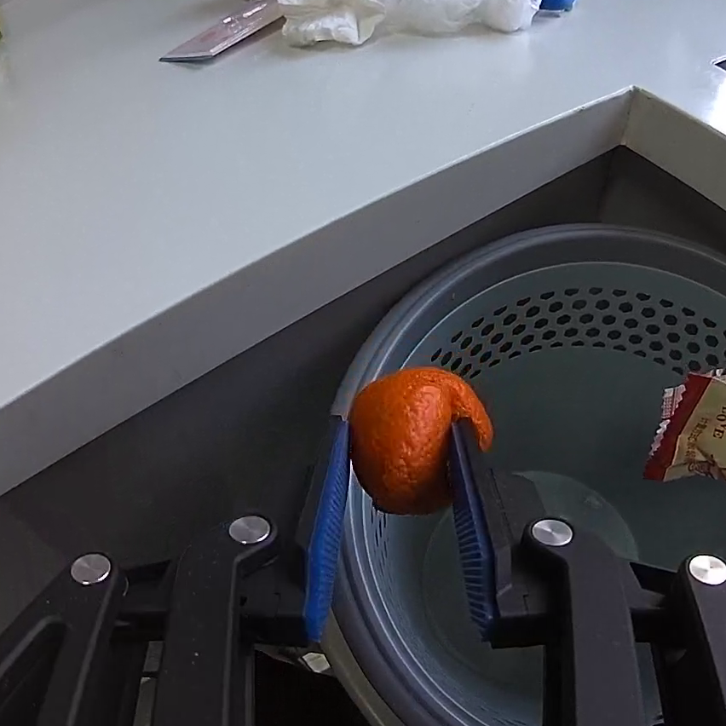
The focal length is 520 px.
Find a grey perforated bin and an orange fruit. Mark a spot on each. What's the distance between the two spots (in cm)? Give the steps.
Grey perforated bin: pixel (568, 327), depth ≈ 30.0 cm
Orange fruit: pixel (403, 416), depth ≈ 11.6 cm
Difference across the image ≈ 10.1 cm
Depth difference = 30.0 - 11.6 = 18.4 cm
Distance = √(difference across the image² + depth difference²) = √(10.1² + 18.4²) = 21.0 cm
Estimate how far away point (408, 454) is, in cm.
11.2
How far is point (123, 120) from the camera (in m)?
0.228
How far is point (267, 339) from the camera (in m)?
0.197
